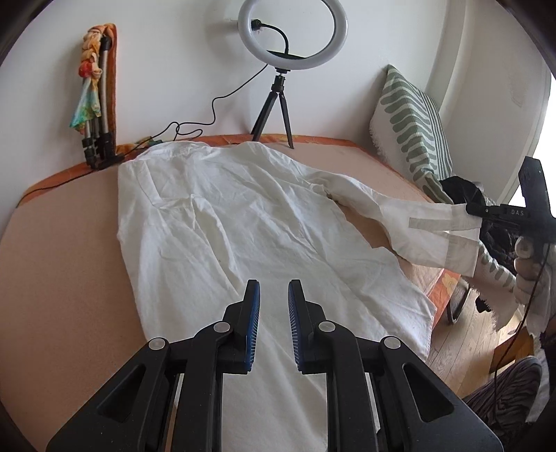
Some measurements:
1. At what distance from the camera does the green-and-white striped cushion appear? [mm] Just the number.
647
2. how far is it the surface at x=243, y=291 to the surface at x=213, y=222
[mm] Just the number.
103
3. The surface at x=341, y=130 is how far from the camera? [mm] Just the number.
765
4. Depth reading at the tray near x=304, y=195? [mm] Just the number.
tray not found
